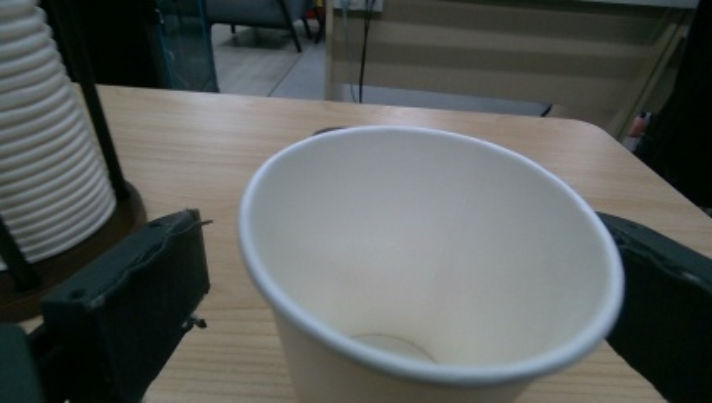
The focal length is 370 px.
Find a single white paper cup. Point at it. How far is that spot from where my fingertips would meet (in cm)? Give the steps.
Where the fingertips would meet: pixel (384, 222), depth ≈ 11.2 cm
Single white paper cup: pixel (435, 252), depth ≈ 12.2 cm
Ahead = object depth - fingertip depth = 12.2 - 11.2 = 1.0 cm
Right of the fingertips ≈ 1.8 cm
Down from the fingertips ≈ 1.1 cm
Total distance = √(ahead² + right² + down²) = √(1.0² + 1.8² + 1.1²) = 2.3 cm
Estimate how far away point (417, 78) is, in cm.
139.5
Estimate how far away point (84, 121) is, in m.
0.170
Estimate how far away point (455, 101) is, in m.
2.163
